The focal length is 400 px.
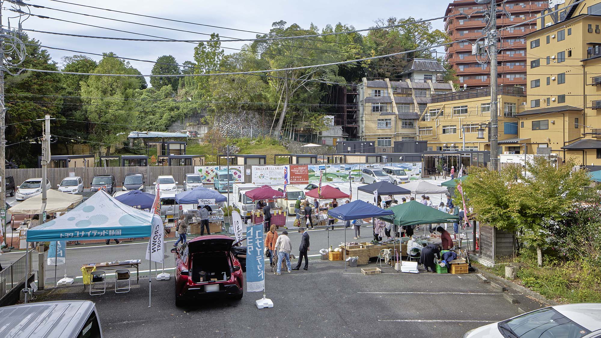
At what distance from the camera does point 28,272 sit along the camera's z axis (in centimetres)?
1007

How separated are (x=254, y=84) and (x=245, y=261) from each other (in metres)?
50.5

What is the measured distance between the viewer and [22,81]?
38.2 m

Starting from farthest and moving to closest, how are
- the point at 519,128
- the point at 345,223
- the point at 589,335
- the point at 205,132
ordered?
the point at 205,132 → the point at 519,128 → the point at 345,223 → the point at 589,335

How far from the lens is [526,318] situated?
18.5ft

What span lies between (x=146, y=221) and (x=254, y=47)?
58207 mm

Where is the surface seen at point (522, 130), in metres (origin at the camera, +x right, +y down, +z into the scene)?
(28.66, -4.97, 51.53)

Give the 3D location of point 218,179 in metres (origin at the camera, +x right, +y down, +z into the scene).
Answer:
(-7.21, 0.89, 34.88)

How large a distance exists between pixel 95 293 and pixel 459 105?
58.3 metres

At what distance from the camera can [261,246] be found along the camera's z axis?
372 inches

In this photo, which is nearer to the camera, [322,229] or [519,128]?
[322,229]

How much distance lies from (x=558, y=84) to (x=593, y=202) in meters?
43.9

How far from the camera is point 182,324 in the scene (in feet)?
27.0

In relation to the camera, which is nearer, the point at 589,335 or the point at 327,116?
the point at 589,335

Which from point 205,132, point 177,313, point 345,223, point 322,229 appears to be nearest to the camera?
point 177,313

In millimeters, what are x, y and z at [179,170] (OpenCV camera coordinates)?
(-11842, 147, 39062)

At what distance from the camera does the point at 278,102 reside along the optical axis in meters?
63.6

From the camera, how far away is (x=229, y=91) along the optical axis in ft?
201

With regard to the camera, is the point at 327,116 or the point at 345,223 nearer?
the point at 345,223

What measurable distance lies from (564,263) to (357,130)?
62409 mm

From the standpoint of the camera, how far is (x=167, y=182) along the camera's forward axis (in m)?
29.7

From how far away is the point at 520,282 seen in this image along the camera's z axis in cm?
1077

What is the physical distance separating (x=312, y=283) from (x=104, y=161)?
140 feet
